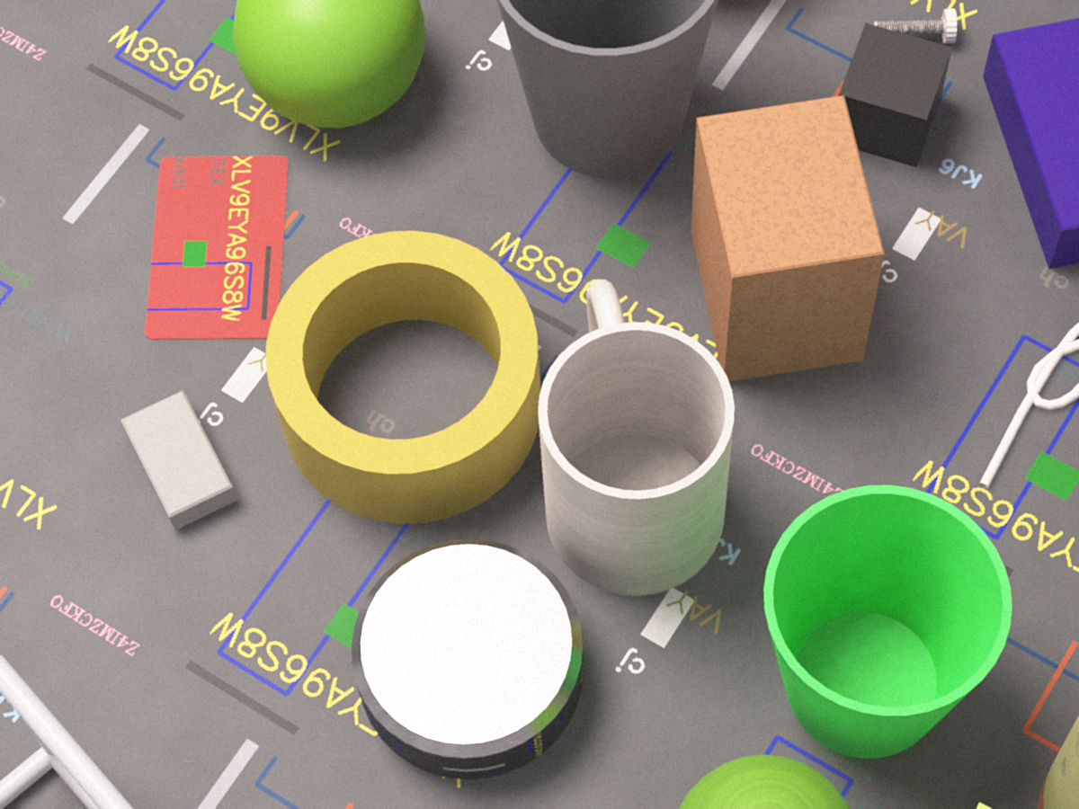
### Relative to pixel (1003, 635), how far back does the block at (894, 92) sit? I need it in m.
0.156

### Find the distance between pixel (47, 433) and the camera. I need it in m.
0.961

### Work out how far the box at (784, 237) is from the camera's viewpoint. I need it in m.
0.888

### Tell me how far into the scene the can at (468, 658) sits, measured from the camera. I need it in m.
0.877

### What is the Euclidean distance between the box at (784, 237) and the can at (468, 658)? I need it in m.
0.193

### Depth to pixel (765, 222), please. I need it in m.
0.891

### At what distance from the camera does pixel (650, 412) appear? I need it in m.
0.929

